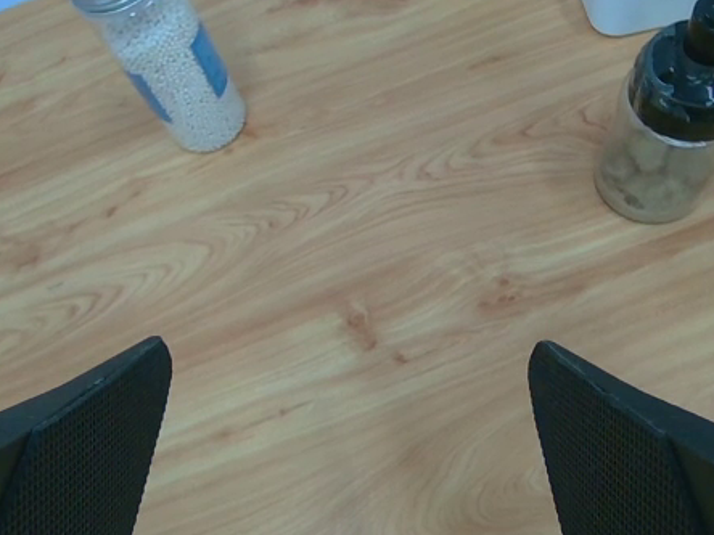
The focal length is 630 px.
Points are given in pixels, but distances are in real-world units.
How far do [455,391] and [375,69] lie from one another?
247 mm

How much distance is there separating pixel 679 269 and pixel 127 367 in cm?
33.7

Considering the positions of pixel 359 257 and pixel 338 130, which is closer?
pixel 359 257

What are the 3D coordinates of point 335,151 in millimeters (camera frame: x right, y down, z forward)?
(-15, -82, 444)

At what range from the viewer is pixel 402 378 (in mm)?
369

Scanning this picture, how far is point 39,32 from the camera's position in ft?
1.830

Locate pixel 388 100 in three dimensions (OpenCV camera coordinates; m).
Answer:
(0.023, -0.121, 0.454)

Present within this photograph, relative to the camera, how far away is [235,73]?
1.615 ft

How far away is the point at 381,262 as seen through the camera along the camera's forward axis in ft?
1.320

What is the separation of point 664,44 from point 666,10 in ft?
0.513

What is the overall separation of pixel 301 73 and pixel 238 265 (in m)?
0.163

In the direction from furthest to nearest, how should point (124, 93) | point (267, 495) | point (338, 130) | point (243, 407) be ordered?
point (124, 93)
point (338, 130)
point (243, 407)
point (267, 495)

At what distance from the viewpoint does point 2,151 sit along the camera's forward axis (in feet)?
1.656

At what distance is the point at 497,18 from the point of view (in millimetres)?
467

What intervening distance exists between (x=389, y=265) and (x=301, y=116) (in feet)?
0.462

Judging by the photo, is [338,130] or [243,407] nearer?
[243,407]

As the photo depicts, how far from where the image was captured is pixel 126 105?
501mm

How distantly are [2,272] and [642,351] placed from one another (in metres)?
0.435

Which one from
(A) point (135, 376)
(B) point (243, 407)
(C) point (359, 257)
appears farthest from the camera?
(C) point (359, 257)

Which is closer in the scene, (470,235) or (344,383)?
(344,383)

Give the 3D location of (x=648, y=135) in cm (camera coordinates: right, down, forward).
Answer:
(14.6, -6.6, 31.4)

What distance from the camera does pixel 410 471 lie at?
0.347m

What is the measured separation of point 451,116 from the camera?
438 millimetres
